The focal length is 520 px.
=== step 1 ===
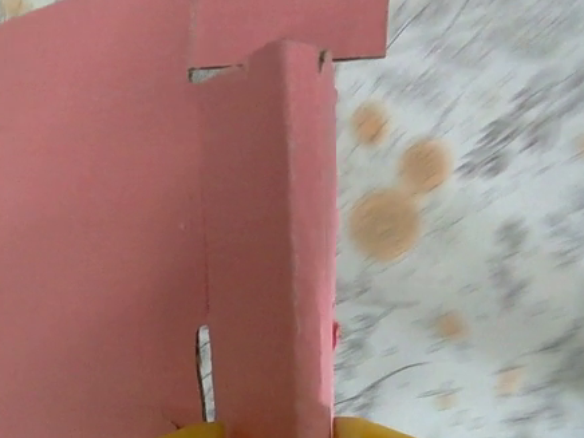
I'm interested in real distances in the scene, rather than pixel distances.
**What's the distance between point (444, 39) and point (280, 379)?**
roughly 27.4 cm

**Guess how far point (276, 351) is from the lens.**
roughly 8.0 cm

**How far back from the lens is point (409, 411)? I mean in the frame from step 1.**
roughly 28.0 cm

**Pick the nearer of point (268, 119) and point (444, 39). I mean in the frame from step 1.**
point (268, 119)

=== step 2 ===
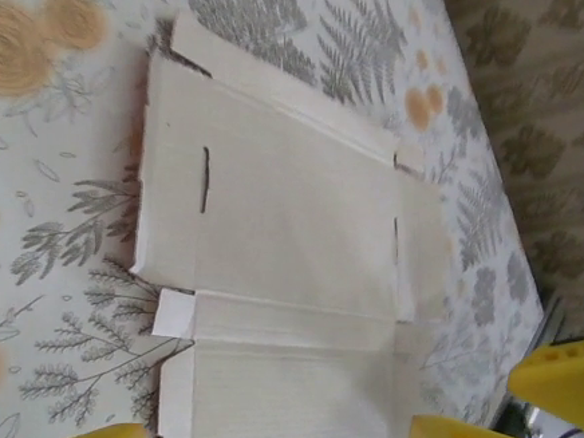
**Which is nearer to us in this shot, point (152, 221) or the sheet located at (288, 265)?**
point (152, 221)

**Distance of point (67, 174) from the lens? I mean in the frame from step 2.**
roughly 24.3 cm

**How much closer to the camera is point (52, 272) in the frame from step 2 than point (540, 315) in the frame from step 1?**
7.2 cm

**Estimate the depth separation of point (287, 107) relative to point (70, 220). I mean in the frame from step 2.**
roughly 12.5 cm

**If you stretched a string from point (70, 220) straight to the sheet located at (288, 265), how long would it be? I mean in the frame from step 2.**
roughly 14.6 cm

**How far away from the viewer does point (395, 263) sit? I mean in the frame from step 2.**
roughly 43.3 cm

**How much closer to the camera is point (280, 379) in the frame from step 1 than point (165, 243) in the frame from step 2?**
19.6 cm

